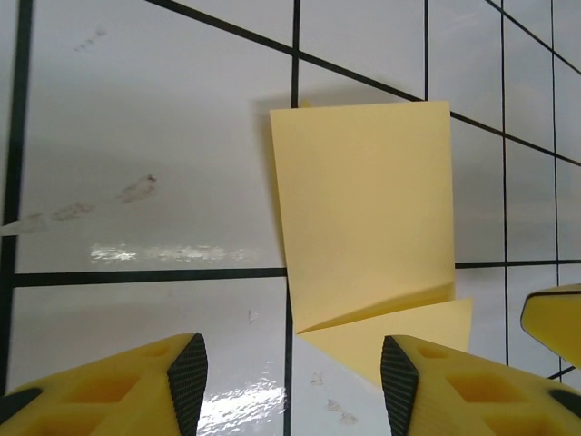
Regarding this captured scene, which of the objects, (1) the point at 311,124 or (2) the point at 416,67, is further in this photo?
(2) the point at 416,67

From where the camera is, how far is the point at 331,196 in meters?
0.160

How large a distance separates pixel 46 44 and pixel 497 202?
0.283 m

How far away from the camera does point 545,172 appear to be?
1.047ft

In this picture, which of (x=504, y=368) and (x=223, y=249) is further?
(x=223, y=249)

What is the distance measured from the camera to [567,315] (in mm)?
139

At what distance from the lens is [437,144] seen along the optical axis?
18.0cm

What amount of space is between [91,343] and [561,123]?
0.424 m

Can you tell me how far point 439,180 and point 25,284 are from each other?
0.583ft

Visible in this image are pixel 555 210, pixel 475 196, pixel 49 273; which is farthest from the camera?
pixel 555 210

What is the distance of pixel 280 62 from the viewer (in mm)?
160

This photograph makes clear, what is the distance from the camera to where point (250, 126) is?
15.0 cm

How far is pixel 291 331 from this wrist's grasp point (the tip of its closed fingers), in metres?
0.066

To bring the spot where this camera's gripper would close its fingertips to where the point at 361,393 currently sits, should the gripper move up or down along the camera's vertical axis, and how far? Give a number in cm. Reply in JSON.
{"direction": "down", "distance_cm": 5.4}

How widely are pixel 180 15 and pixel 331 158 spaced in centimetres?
8.2

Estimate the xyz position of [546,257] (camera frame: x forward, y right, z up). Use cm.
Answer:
(31.4, 22.7, -3.3)

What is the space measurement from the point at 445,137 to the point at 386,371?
0.133 meters

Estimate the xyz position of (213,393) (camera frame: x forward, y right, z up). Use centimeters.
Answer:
(13.6, -2.9, -6.6)

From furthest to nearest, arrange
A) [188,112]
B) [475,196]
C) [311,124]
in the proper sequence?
[475,196] > [311,124] > [188,112]

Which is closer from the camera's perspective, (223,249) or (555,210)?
(223,249)

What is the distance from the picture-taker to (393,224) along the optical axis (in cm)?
17.5

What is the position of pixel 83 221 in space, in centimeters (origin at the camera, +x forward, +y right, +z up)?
(11.4, -6.6, 0.0)

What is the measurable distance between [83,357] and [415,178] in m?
0.156

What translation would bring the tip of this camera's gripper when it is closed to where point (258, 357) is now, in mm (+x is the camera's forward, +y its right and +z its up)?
(54, -14, -22)

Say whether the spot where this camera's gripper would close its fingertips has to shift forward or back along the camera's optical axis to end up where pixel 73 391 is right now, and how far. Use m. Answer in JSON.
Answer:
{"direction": "back", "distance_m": 0.029}

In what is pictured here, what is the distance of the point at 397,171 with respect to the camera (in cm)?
17.2

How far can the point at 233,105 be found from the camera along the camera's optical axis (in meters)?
0.146
